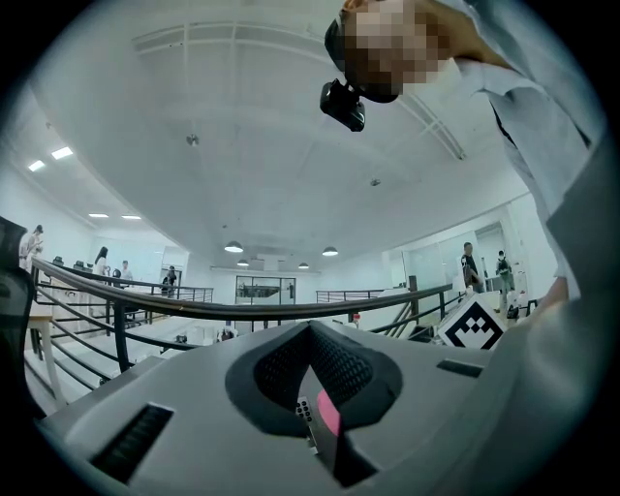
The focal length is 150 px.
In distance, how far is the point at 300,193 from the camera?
12.335 ft

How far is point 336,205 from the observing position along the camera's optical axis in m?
4.301

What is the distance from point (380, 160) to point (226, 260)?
705.1cm

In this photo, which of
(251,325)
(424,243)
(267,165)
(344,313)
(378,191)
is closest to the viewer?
(344,313)

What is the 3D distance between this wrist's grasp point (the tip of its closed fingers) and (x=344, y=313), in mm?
841

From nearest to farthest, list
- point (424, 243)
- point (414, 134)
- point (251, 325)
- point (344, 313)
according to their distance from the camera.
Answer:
point (344, 313)
point (414, 134)
point (424, 243)
point (251, 325)

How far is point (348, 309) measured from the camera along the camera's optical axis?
84.7cm

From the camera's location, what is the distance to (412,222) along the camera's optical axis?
353.2cm

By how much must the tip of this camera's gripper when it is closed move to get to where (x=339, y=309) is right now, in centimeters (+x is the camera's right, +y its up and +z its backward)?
(16.5, -30.8, -71.5)

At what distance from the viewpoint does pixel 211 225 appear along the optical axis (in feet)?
15.587

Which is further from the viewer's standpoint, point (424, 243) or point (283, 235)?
point (283, 235)

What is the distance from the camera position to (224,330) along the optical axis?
6355 millimetres

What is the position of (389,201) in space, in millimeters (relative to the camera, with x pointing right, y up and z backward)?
(2407, 1427, -4010)

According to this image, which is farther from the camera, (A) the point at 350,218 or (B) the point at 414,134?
(A) the point at 350,218

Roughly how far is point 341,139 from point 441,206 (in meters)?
2.872

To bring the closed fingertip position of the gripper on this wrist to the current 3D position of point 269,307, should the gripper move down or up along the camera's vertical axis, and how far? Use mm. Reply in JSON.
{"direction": "down", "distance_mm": 247}

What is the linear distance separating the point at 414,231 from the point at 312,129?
11.405 ft

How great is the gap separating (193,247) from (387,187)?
19.825 feet

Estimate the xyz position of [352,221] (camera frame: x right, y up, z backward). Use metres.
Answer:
(1.520, 1.008, -5.178)

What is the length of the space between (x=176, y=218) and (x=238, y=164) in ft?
6.538

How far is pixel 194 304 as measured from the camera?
0.569 metres

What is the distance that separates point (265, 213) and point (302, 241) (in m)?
2.559

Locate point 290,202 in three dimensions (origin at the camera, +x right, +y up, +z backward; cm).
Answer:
(-59.4, 134.5, -413.8)

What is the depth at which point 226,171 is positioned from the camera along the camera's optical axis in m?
2.829

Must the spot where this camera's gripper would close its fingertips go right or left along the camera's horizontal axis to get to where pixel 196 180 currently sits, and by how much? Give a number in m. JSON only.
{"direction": "left", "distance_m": 2.807}

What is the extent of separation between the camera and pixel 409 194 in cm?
352.0

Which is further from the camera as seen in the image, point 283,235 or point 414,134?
point 283,235
